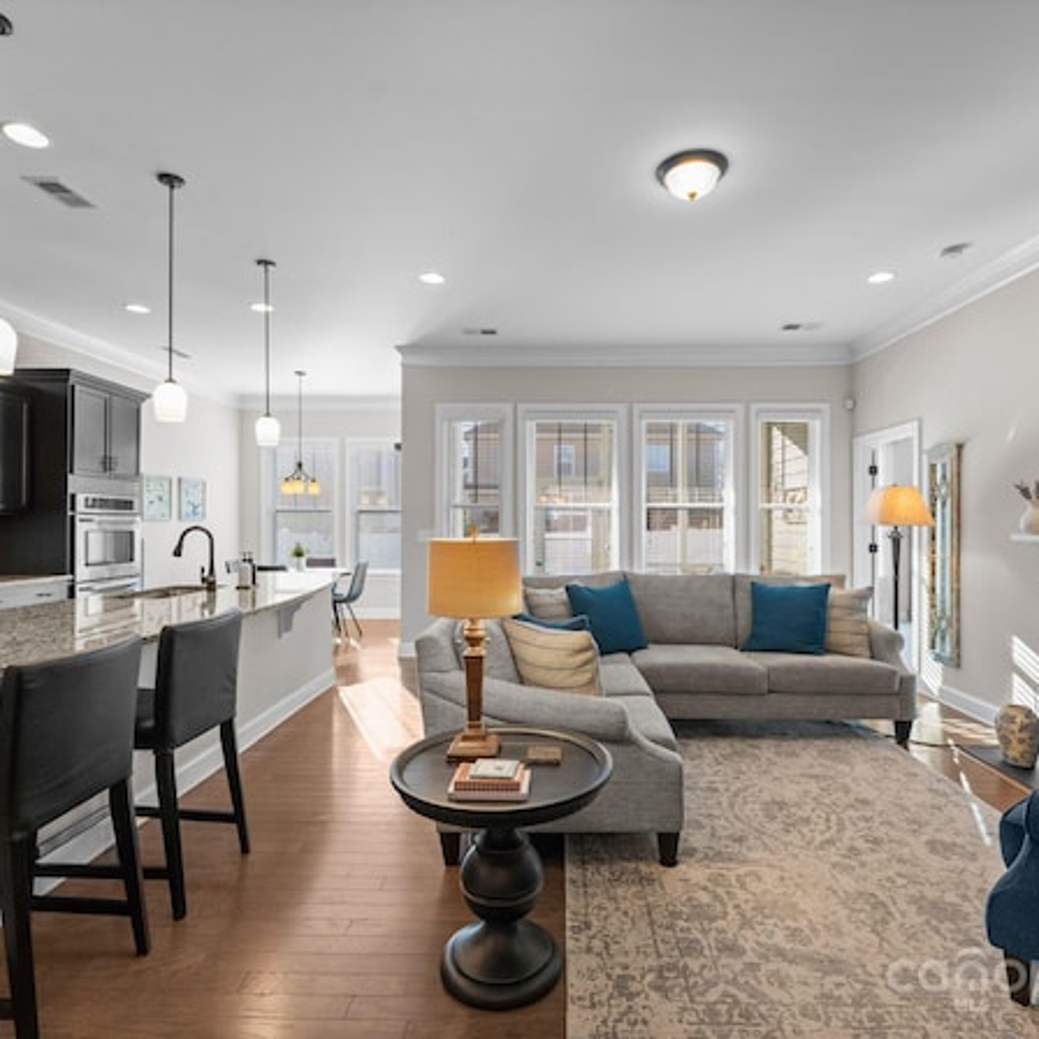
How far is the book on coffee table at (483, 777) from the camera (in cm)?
181.5
